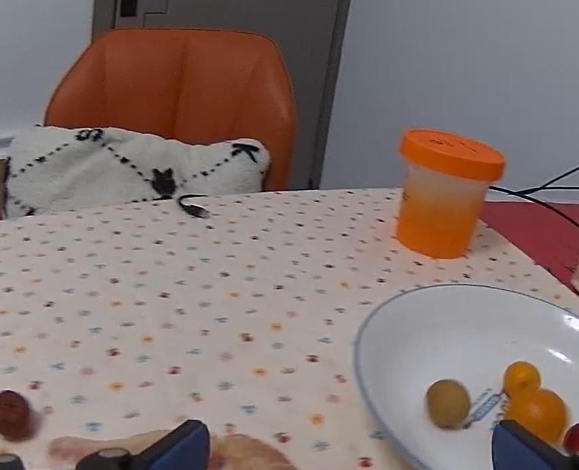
How far into the scene is the spot at pixel 353,434, counting from the camera?
10.1 inches
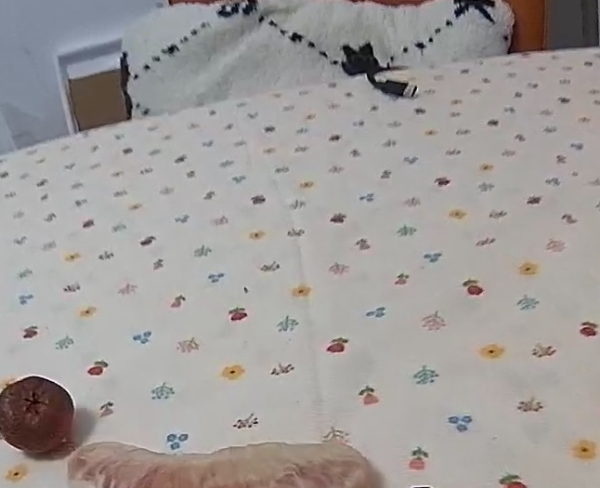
How far into the scene is the spot at pixel 188,162, counting from the camera?
15.1 inches
